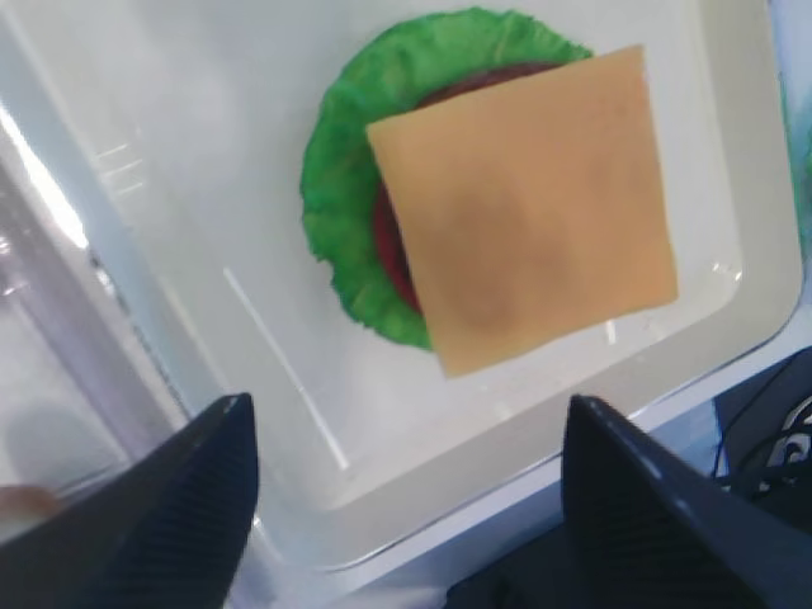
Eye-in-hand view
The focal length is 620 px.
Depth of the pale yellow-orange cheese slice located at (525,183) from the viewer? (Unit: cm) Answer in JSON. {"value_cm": 18.4}
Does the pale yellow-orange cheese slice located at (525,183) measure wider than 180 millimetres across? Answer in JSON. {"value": false}
